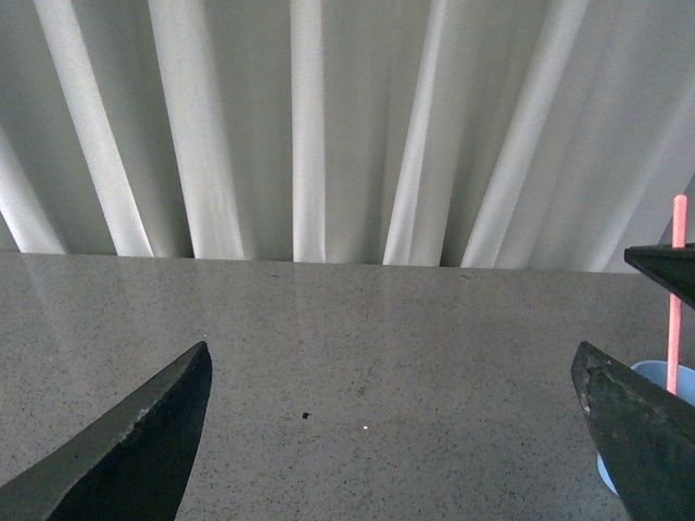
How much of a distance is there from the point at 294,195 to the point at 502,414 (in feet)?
1.228

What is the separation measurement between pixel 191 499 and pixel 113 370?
0.619ft

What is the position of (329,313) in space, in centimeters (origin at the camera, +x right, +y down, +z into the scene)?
(-2.3, 6.0, 56.1)

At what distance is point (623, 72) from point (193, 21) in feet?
1.654

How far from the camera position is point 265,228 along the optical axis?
669 millimetres

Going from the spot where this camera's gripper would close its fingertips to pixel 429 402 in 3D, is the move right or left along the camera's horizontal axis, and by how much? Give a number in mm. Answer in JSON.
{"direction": "right", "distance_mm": 75}

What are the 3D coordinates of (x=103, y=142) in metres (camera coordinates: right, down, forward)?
(-0.312, -0.159, 0.550)

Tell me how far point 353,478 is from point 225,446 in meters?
0.120

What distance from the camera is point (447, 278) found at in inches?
24.91

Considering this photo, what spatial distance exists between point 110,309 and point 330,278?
293mm

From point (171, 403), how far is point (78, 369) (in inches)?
18.72

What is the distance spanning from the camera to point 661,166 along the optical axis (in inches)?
21.80

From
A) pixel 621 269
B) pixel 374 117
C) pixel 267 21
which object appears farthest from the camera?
pixel 621 269

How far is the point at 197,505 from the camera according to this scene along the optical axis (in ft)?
1.136

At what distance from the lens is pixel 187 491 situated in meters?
0.357

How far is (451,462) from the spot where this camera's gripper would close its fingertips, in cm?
33.1

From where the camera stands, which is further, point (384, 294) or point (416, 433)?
point (384, 294)

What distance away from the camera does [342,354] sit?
49.7cm

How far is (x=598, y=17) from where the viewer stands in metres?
0.468

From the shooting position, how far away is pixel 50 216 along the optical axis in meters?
0.638

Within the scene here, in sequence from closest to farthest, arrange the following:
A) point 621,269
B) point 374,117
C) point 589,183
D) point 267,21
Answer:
point 267,21, point 374,117, point 589,183, point 621,269

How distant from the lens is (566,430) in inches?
16.30

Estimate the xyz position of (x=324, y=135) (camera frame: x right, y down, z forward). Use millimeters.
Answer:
(-29, -164, 538)

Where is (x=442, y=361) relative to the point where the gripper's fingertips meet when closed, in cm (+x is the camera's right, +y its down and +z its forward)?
(9.8, 8.6, 38.6)

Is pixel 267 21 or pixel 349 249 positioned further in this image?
pixel 349 249

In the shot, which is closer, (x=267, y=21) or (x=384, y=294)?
(x=267, y=21)

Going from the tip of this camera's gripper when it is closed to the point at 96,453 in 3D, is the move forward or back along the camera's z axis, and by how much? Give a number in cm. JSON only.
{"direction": "back", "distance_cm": 3.7}
